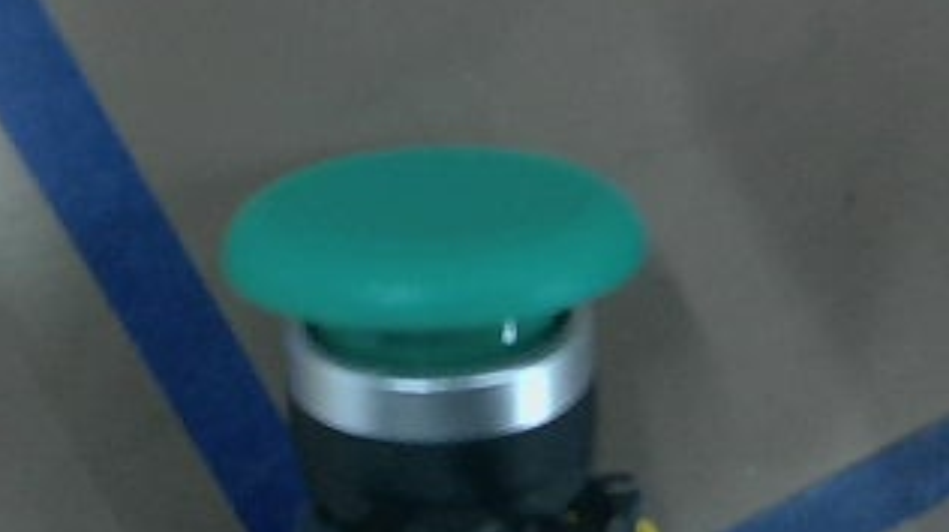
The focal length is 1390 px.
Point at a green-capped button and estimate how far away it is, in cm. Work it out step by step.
Position in the image: (463, 250)
Endpoints: (226, 256), (644, 256)
Size in pixels = 644 - 226 = 418 px
True size ≈ 4.1 cm
Depth = focal length × true size / size in pixels = 1390 × 4.1 / 418 = 13.6 cm
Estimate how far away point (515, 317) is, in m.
0.127
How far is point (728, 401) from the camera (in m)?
0.175
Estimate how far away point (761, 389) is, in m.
0.175
